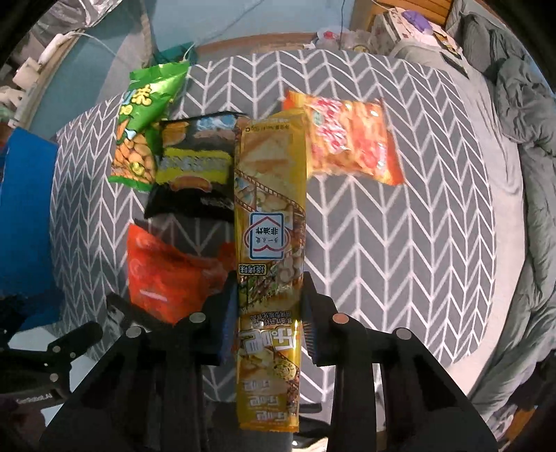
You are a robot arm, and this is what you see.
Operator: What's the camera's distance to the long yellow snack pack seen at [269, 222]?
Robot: Close to 105 millimetres.
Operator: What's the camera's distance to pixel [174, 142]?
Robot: Close to 157 millimetres.
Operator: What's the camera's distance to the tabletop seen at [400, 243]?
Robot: Close to 163 millimetres.
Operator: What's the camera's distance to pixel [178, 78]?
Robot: Close to 156 millimetres.
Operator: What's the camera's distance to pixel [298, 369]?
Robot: Close to 98 millimetres.
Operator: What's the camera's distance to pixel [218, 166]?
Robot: Close to 160 millimetres.
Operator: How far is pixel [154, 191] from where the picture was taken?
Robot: Looks like 156 millimetres.
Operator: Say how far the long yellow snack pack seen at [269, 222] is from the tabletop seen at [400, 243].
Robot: About 129 millimetres.
